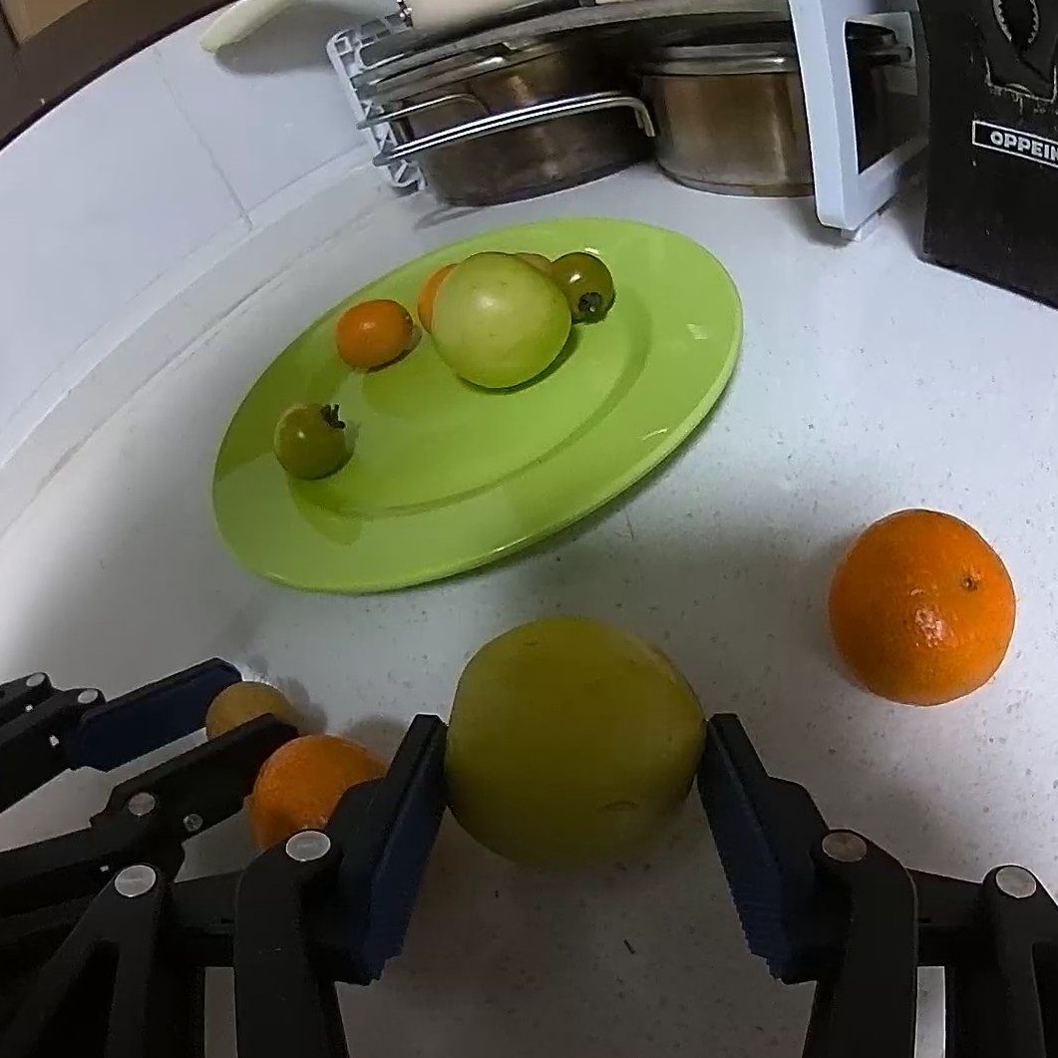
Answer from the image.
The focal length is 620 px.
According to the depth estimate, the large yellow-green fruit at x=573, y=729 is 9.8 cm from the camera.
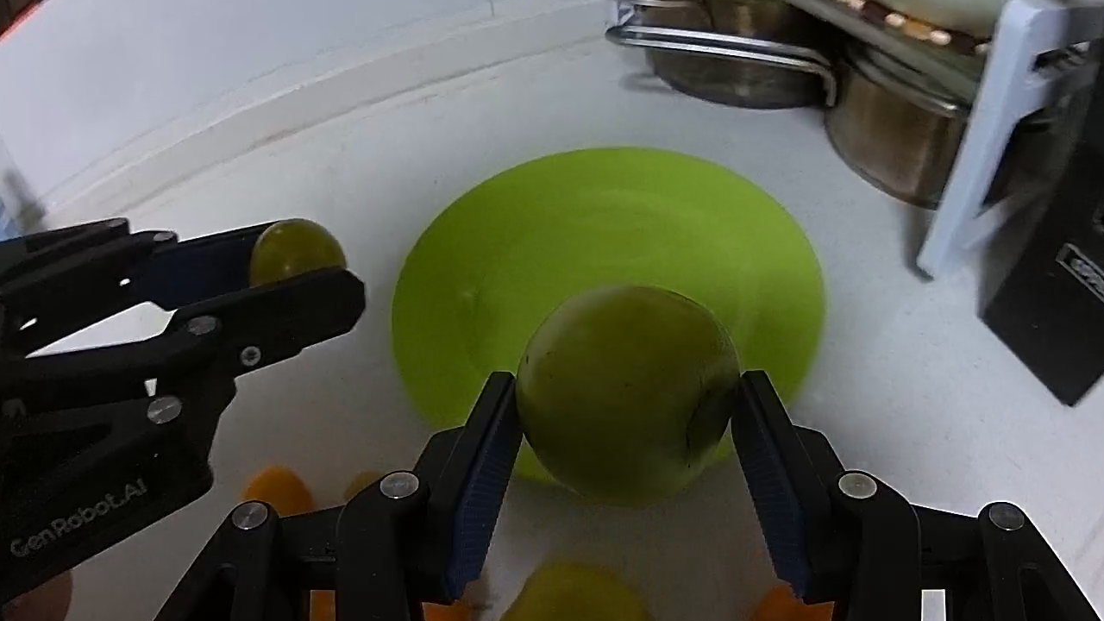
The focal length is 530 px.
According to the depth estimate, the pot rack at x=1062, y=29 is 16.9 cm from the camera.
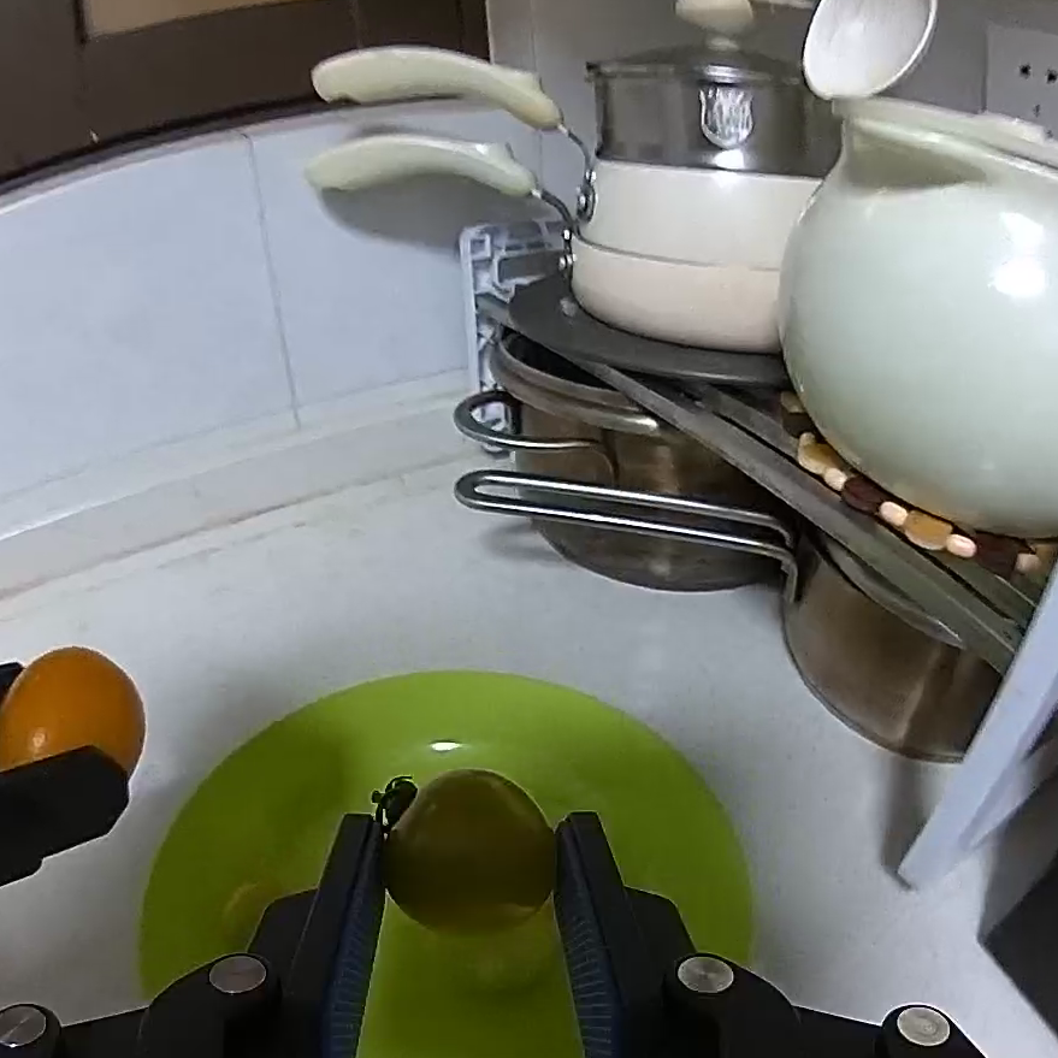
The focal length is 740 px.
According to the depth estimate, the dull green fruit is 10.9 cm from the camera.
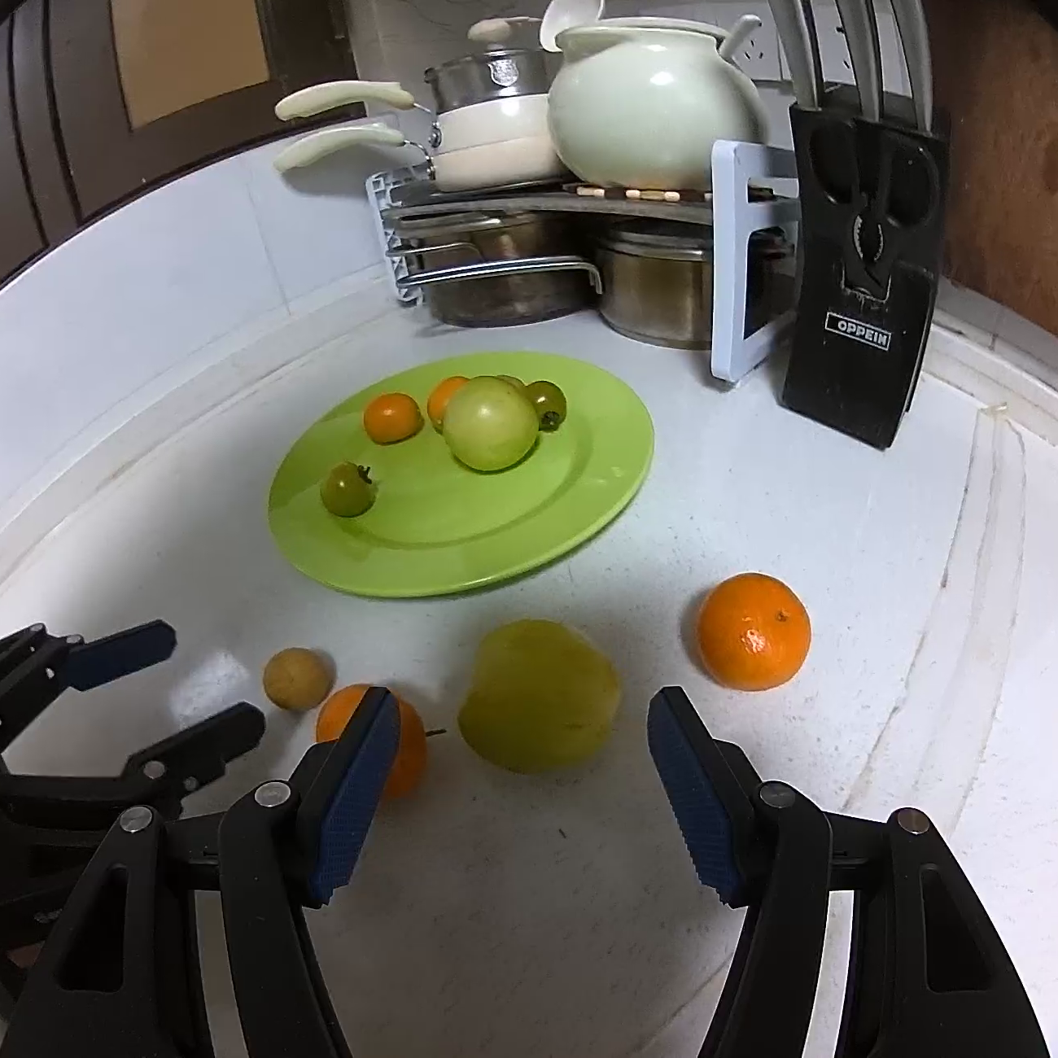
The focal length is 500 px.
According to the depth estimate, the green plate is 24.4 cm from the camera.
